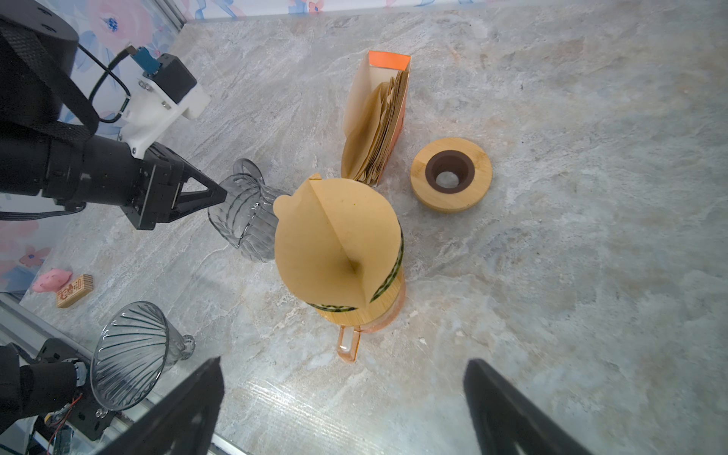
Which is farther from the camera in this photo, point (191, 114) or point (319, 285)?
point (191, 114)

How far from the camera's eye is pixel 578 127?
13.37 inches

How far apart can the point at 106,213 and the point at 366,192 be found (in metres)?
0.592

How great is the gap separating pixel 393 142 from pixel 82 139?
1.049 feet

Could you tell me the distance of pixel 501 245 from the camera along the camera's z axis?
12.46 inches

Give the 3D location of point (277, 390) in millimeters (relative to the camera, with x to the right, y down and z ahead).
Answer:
(-86, 196, 327)

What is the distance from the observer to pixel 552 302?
285mm

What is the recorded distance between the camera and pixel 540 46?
39.4 centimetres

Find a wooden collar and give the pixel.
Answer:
(355, 315)

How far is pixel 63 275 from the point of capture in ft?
1.555

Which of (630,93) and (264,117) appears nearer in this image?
(630,93)

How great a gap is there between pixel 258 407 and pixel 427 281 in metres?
0.263

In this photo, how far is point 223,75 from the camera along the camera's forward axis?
571 millimetres

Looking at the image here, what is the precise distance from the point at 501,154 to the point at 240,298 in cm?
42.0

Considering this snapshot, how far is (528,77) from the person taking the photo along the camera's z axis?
1.251ft

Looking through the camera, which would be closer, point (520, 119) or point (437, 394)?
point (437, 394)

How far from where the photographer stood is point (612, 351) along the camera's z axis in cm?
25.9

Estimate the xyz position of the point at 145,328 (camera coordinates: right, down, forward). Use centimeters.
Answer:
(-26.5, 12.7, 34.1)
